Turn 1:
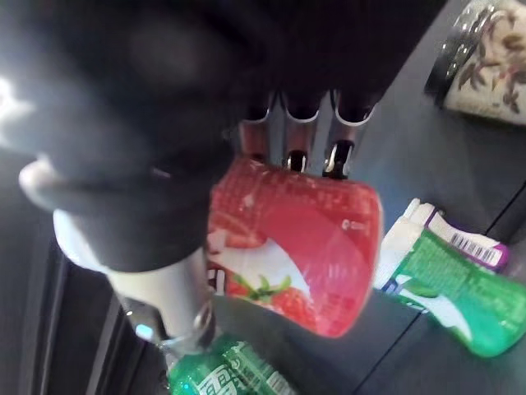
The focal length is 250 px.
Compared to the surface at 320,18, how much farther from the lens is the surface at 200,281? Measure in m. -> 0.026 m
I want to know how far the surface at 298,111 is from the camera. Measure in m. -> 0.116 m
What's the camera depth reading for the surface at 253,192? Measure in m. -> 0.097 m
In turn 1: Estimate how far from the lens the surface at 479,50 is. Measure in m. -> 0.170 m
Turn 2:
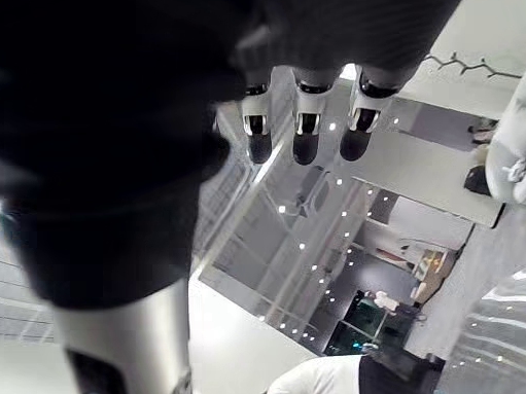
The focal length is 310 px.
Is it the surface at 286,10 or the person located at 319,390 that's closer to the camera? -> the surface at 286,10
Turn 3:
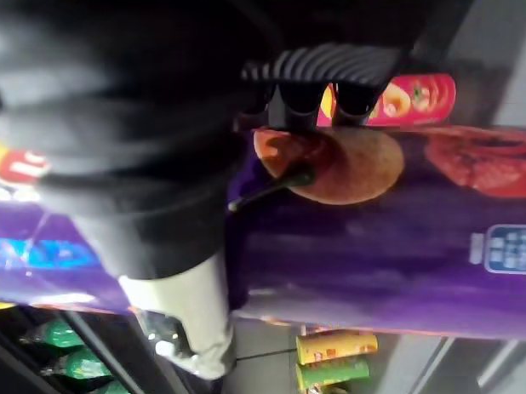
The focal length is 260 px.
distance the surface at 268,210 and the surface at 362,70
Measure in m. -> 0.046 m
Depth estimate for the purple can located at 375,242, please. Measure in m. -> 0.079 m
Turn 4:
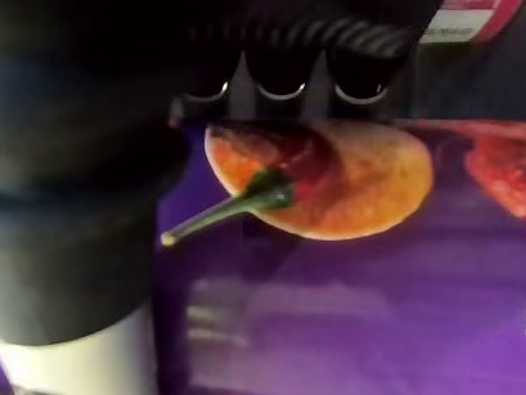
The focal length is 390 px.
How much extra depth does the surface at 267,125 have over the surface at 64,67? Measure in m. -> 0.055 m
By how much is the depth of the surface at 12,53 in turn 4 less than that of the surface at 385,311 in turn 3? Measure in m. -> 0.042 m
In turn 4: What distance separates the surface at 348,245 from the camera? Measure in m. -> 0.083 m
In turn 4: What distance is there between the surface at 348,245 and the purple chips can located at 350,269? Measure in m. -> 0.005 m
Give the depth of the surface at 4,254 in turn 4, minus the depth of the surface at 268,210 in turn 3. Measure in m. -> -0.037 m
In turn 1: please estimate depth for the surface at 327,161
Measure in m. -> 0.134 m
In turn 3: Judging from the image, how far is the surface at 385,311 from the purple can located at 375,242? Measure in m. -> 0.023 m
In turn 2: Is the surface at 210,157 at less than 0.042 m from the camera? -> nope
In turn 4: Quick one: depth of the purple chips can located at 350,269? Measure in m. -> 0.082 m
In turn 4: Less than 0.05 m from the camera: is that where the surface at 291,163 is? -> nope
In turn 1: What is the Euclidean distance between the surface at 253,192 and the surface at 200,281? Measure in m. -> 0.038 m
